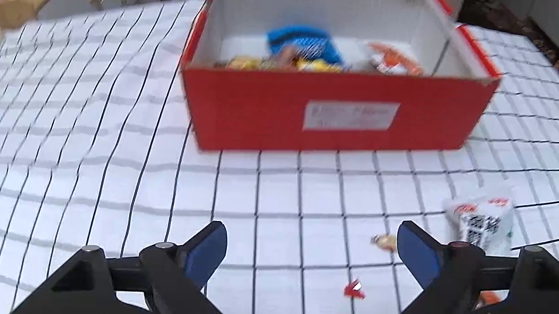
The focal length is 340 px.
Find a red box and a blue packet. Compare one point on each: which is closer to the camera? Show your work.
Red box: at (244, 111), depth ~ 27.6 cm
Blue packet: at (312, 43), depth ~ 40.2 cm
Depths: 27.6 < 40.2
Closer: red box
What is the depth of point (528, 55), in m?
0.524
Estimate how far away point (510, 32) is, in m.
2.156
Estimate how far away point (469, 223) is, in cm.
25.0
